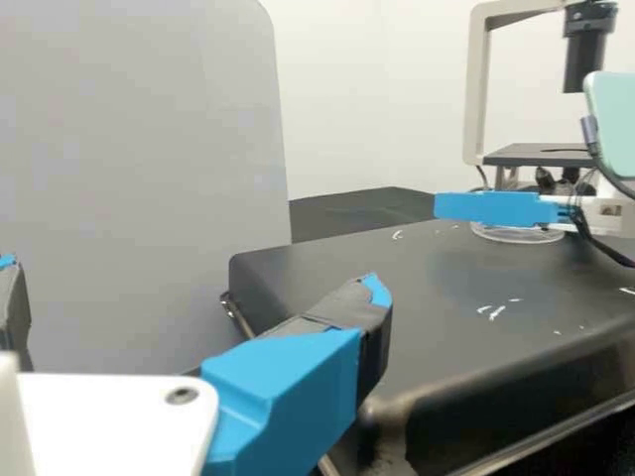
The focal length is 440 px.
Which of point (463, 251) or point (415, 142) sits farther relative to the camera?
point (415, 142)

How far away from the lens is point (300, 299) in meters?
0.331

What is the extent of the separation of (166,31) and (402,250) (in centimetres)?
29.1

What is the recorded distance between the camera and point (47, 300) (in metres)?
0.389

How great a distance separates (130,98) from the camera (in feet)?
1.286

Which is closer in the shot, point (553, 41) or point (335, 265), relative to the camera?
point (335, 265)

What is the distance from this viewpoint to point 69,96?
36.9cm

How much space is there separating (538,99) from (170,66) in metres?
0.950

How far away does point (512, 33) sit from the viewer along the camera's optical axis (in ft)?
3.542

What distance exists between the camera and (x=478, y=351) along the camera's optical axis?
251mm

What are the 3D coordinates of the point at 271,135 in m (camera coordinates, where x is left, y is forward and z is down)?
(0.046, 0.468, -0.110)

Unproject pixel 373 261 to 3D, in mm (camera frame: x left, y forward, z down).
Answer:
(-53, 401, 20)

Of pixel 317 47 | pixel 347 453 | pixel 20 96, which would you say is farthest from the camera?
pixel 317 47

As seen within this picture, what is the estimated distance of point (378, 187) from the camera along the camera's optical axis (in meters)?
1.503

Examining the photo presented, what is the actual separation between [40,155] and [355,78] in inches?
45.30

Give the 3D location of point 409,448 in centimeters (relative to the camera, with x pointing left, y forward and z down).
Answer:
(-4.4, 21.0, 9.8)

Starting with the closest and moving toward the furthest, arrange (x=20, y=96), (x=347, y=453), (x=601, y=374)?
(x=347, y=453) < (x=601, y=374) < (x=20, y=96)

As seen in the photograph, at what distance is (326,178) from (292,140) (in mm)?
169

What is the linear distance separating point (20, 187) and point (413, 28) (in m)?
1.230

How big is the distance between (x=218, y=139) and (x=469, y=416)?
1.094 ft

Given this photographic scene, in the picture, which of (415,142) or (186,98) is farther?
(415,142)

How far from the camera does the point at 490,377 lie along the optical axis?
0.765ft

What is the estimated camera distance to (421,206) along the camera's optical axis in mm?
1185
